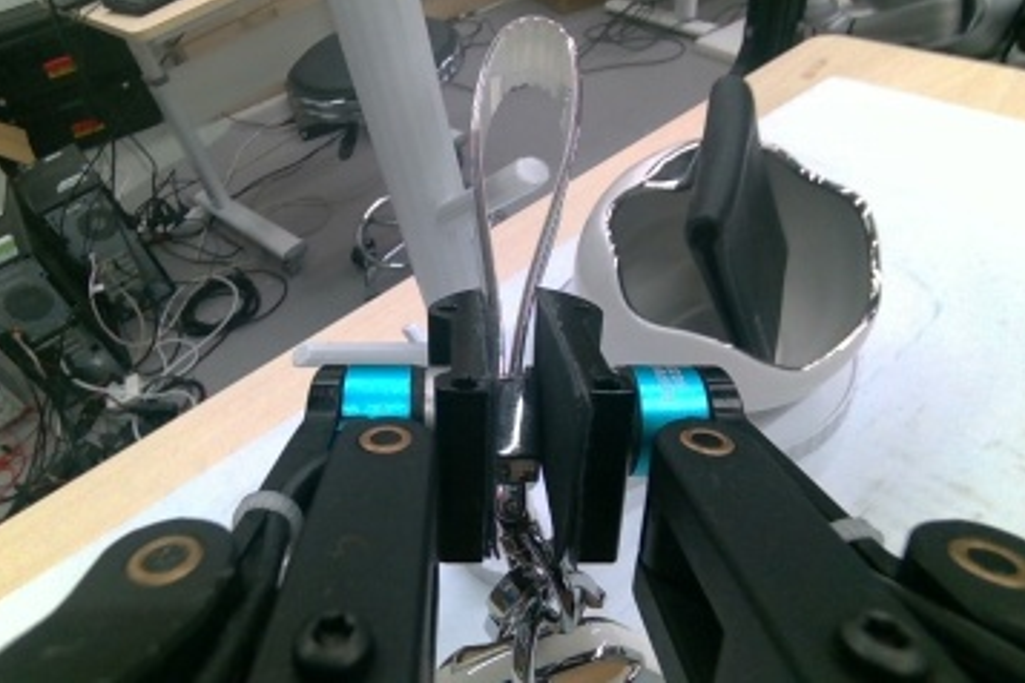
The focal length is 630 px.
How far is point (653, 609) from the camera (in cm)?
7.8
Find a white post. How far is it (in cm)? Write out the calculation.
Location: (400, 153)
Edges: (376, 151), (450, 128)
Size in pixels = √((450 − 376)² + (151 − 128)²) = 77 px
Actual size ≈ 1.9 cm
Depth = focal length × actual size / size in pixels = 630 × 1.9 / 77 = 15.5 cm
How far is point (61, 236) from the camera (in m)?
1.343
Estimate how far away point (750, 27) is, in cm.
125.6
